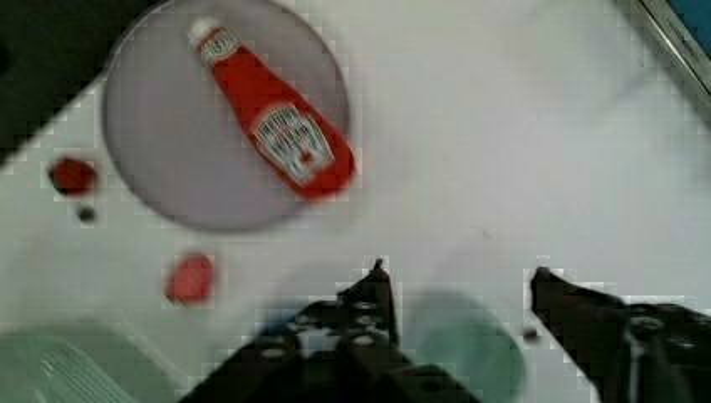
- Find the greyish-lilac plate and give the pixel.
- [158, 143]
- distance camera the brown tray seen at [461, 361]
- The camera can't see the brown tray from here.
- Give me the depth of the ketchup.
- Roughly 497 mm
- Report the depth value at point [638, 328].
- Roughly 121 mm
